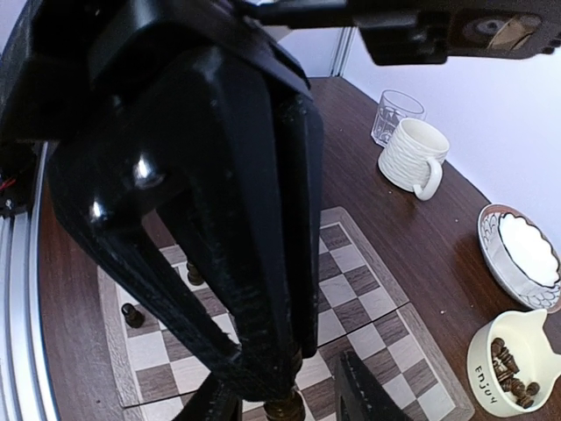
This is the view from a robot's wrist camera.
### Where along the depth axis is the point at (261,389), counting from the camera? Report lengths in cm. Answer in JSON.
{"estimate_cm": 6.7}

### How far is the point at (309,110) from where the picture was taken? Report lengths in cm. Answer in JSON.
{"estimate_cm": 8.2}

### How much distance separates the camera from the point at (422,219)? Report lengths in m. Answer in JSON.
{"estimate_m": 0.413}

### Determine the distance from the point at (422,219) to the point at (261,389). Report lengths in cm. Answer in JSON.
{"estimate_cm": 40.7}

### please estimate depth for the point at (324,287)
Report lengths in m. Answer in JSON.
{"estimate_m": 0.282}

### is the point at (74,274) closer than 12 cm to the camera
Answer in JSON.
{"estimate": false}

